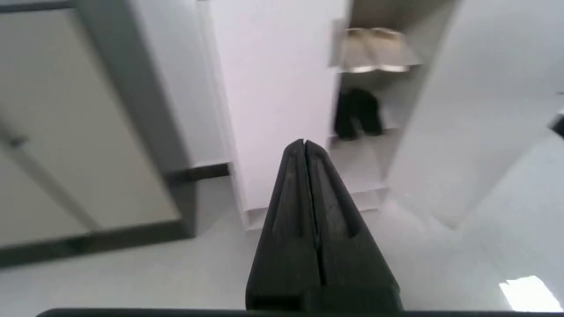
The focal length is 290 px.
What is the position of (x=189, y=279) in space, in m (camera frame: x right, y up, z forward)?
(-0.309, -0.396, 0.975)

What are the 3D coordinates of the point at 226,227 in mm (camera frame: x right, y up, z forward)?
(-202, -246, 1093)

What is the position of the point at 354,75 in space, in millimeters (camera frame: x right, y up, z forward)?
(254, 299, 988)

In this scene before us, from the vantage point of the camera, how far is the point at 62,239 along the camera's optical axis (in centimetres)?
93.2

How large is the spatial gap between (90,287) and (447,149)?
1.186 m

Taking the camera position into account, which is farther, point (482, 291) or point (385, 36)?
point (482, 291)

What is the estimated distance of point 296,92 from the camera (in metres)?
0.644

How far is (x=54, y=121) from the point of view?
0.590 m

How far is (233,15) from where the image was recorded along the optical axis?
493 millimetres

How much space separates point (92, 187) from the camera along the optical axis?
0.759 meters

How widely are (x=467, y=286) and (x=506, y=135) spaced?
1.901 feet

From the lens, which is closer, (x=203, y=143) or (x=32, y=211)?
(x=32, y=211)

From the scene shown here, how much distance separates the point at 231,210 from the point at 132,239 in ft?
1.186

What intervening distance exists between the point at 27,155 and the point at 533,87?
1.067 metres

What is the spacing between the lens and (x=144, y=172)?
745 millimetres

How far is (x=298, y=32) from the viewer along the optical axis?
540 millimetres

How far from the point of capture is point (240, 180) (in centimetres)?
82.9

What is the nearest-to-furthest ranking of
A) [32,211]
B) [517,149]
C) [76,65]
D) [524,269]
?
[76,65] < [517,149] < [32,211] < [524,269]

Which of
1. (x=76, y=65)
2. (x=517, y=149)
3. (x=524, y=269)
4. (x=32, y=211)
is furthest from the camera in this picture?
(x=524, y=269)

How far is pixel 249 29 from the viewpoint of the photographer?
0.517 meters

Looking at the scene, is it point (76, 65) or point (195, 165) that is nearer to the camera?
point (76, 65)

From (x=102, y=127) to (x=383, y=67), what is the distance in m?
0.649

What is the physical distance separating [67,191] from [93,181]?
3.30 inches
